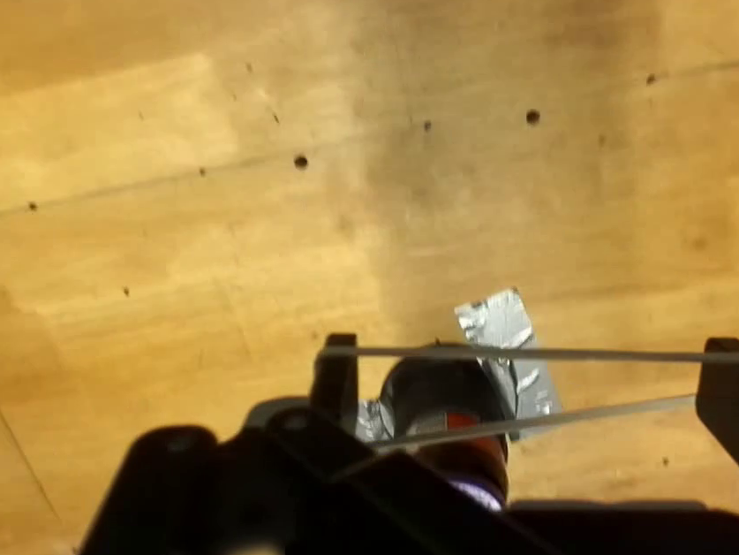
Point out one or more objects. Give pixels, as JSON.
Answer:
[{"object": "elastic", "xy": [618, 356]}]

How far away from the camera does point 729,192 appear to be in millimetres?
422

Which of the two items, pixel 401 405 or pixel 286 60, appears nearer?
pixel 286 60

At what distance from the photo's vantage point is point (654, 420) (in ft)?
1.635

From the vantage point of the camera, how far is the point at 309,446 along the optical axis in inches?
4.34

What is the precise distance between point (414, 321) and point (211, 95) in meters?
0.213

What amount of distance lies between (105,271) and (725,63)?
45.0cm

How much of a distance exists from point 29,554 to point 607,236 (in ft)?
1.878

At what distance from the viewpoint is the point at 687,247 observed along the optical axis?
441mm

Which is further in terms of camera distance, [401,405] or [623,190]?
[401,405]

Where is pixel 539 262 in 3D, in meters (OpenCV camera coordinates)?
(0.123, -0.010, 0.458)

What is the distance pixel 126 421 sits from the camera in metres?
0.543

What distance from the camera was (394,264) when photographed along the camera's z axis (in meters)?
0.469

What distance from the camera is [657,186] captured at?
1.398ft

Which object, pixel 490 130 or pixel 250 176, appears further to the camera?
pixel 250 176

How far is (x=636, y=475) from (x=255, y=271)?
1.132 feet

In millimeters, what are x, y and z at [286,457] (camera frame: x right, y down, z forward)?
(-14, 30, 109)

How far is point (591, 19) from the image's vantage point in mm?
391
